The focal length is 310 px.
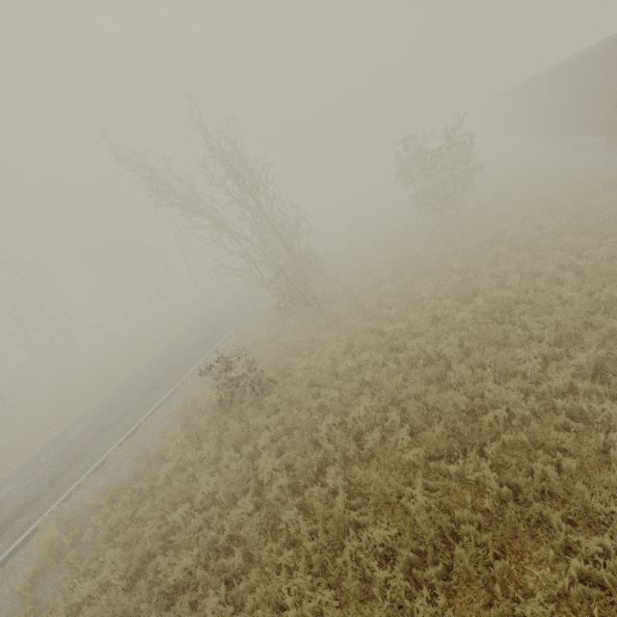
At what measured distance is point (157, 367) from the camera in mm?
18547

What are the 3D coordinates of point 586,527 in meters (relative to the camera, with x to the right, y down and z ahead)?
(3.87, 3.05, 4.29)

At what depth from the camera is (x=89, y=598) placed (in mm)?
6770

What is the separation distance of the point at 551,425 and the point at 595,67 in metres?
17.3

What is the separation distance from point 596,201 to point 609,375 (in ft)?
33.0

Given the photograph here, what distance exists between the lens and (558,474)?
5000 mm

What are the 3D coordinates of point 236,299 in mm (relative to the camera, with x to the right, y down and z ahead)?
(-6035, -770, 25922)

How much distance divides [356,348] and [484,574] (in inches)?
269

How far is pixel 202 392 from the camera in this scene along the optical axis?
12516 millimetres

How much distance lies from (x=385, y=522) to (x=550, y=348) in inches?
208

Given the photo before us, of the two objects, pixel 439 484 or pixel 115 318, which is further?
pixel 115 318

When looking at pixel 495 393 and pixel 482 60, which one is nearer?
pixel 495 393

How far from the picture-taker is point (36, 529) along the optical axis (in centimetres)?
965

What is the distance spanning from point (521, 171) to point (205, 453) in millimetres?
25639

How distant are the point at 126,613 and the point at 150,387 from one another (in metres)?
11.5

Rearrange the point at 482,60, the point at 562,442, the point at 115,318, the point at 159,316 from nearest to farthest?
the point at 562,442 < the point at 159,316 < the point at 482,60 < the point at 115,318

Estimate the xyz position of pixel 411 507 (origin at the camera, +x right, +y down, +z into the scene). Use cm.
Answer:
(175, 339, 525)

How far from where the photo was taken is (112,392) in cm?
1841

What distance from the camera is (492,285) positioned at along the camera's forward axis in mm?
10320

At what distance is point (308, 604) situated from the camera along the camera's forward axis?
458 centimetres

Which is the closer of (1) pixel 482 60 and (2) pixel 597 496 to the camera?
(2) pixel 597 496

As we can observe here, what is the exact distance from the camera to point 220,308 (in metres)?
25.9

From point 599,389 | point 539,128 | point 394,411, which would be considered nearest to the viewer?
point 599,389
